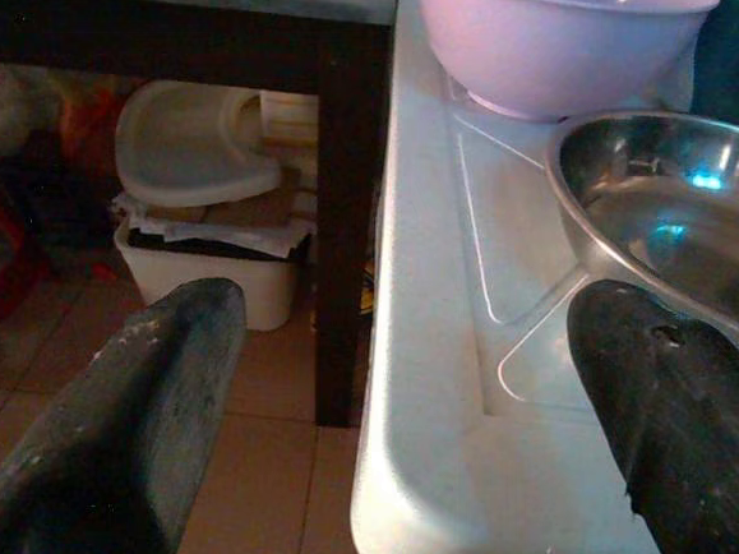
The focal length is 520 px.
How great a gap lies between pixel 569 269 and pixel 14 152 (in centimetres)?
118.7

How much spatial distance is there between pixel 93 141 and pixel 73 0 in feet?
2.191

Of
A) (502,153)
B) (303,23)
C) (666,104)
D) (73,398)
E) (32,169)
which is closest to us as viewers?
(73,398)

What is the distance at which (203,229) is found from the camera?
87.3 cm

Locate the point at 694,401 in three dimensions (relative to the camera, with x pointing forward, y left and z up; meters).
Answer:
(0.064, -0.041, -0.016)

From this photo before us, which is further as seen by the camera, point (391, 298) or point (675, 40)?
point (675, 40)

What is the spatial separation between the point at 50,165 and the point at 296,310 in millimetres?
569

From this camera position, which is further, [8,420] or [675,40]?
[8,420]

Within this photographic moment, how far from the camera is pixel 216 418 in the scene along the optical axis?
86 millimetres

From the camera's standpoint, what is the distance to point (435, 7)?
24.5 centimetres

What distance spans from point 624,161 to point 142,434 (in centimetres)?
21.6

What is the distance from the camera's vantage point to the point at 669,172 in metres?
0.219

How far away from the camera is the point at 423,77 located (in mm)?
301

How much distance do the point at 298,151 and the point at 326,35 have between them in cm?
57.4

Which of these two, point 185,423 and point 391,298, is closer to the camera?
point 185,423

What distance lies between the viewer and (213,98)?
109.8cm

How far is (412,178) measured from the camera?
0.217 meters

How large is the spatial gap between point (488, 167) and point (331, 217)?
14.76 inches

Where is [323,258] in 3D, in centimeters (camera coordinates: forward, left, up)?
(63.6, 5.5, 2.3)

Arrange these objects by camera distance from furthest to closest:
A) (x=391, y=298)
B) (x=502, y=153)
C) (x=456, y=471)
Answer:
(x=502, y=153), (x=391, y=298), (x=456, y=471)

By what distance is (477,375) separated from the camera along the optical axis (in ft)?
0.450

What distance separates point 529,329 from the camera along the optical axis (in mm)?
152

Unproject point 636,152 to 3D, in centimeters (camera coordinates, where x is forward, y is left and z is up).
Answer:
(21.8, -11.2, 5.2)
